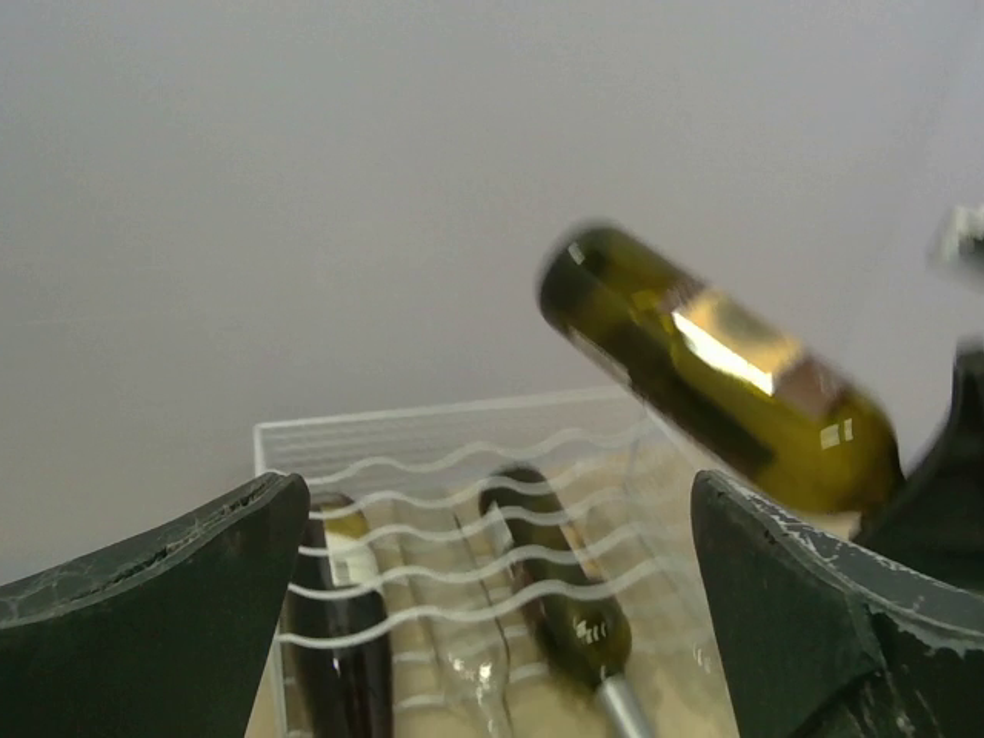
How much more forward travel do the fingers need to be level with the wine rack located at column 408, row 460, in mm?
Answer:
Approximately 255 mm
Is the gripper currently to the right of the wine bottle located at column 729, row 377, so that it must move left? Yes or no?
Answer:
No
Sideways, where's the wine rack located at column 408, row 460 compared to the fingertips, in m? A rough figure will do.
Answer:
0.10 m left
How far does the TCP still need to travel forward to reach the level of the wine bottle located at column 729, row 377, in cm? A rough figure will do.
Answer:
Approximately 14 cm
